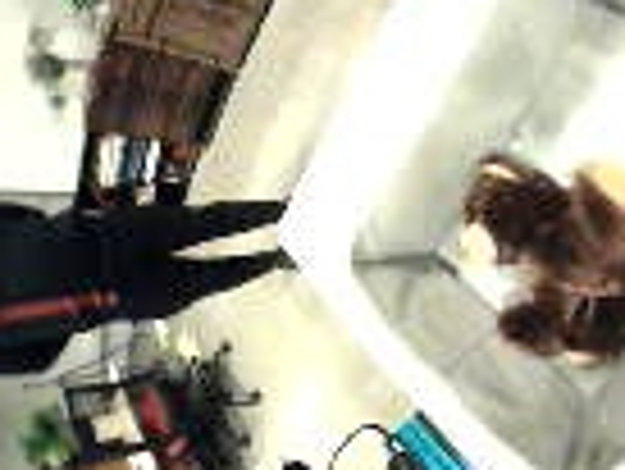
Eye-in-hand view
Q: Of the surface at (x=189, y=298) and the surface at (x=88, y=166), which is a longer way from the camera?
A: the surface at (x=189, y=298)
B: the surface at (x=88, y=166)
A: B: the surface at (x=88, y=166)
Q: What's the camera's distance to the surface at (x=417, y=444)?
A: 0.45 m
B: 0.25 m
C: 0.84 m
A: A: 0.45 m
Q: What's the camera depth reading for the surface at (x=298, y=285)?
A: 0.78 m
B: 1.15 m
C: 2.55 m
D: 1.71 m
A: D: 1.71 m
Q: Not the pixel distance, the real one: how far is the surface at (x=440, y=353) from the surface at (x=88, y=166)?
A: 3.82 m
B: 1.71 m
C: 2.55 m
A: C: 2.55 m
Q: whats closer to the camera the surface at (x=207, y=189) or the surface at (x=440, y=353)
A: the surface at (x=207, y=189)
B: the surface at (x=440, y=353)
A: B: the surface at (x=440, y=353)
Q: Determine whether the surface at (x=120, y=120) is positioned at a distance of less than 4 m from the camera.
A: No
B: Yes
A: B: Yes
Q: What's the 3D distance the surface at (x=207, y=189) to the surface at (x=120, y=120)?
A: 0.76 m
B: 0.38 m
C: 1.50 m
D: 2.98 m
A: A: 0.76 m
